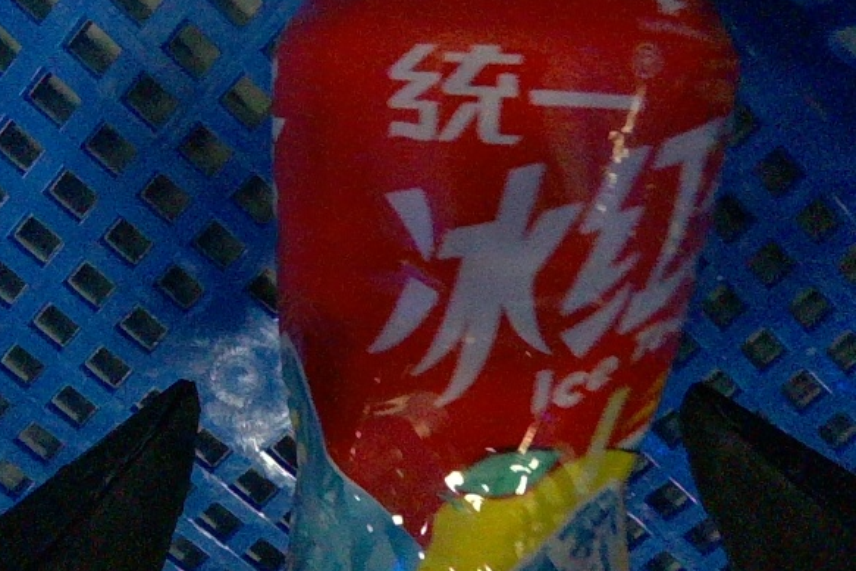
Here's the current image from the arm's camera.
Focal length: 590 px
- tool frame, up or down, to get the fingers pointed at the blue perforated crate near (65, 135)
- Up
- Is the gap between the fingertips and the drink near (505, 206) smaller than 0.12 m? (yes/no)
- Yes
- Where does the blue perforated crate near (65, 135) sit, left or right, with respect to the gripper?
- Left
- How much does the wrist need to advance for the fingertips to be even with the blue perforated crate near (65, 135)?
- 0.039 m
